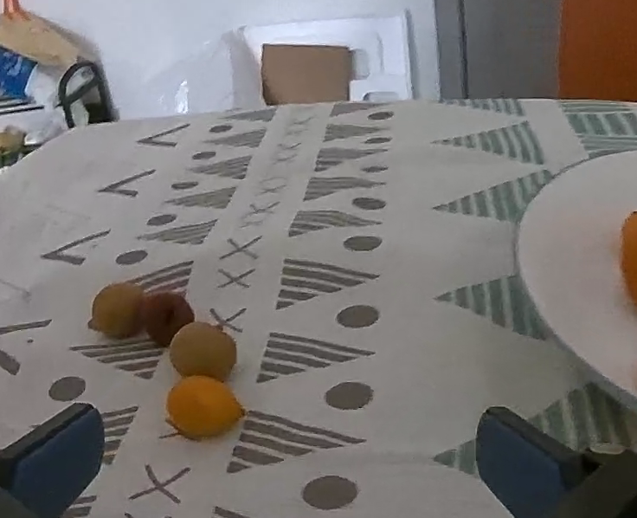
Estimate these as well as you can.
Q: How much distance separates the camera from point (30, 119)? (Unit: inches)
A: 70.1 in
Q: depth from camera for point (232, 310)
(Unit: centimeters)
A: 31.4 cm
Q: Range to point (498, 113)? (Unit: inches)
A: 18.5 in
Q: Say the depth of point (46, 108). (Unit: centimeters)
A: 174.9 cm
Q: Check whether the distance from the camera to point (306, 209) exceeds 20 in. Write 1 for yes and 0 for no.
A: 0
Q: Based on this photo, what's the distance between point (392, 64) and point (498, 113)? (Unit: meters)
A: 1.286 m
